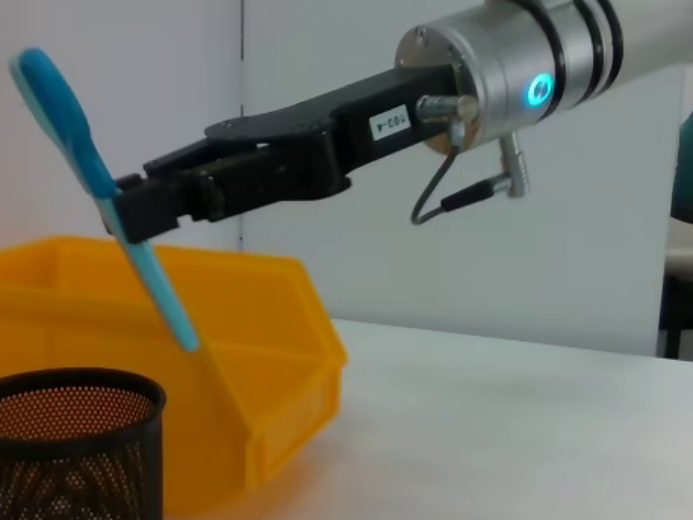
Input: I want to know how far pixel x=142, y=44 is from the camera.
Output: 72.1cm.
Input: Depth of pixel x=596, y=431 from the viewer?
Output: 63.1cm.
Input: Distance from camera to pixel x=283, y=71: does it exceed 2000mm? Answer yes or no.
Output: No.
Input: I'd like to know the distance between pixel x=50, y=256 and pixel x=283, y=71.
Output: 34.4cm.
